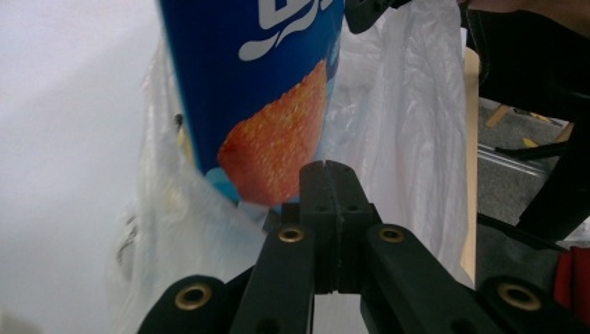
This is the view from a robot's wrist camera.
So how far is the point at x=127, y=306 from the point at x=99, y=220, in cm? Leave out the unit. 6.0
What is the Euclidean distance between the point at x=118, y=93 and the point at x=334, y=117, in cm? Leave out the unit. 19.0
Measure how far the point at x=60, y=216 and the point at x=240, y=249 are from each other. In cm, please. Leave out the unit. 11.5
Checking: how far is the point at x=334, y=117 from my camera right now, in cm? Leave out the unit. 27.2
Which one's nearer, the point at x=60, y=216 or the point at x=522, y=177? point at x=60, y=216
